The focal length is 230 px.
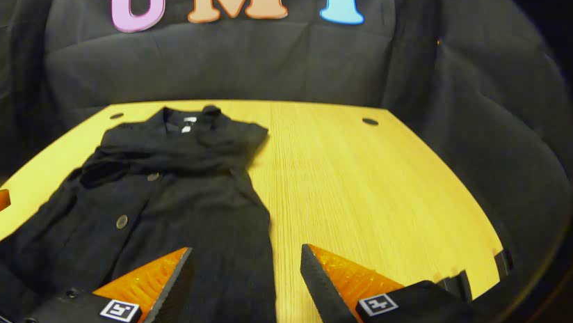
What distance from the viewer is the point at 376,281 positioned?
9.8cm

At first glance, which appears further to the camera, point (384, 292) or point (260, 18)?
point (260, 18)

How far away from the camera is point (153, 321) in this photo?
2.24 inches

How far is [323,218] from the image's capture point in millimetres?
341

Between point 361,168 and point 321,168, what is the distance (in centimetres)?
9.5

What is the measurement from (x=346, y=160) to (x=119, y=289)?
48.7 centimetres

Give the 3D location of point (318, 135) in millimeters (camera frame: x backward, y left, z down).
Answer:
(-606, -88, -79)

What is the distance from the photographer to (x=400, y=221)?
1.136ft

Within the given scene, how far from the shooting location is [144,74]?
73.5cm

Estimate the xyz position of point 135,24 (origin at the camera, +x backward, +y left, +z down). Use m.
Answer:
(-0.596, 0.544, -0.641)

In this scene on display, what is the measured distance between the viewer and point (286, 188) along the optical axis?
39.7cm

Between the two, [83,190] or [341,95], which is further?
[341,95]

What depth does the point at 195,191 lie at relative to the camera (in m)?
0.359

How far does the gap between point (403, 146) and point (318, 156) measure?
0.296 m

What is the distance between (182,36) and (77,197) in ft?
2.386

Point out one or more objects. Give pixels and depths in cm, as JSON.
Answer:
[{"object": "table", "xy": [391, 181], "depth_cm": 44.7}]

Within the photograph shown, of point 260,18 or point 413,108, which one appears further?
point 413,108

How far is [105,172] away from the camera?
0.350 metres
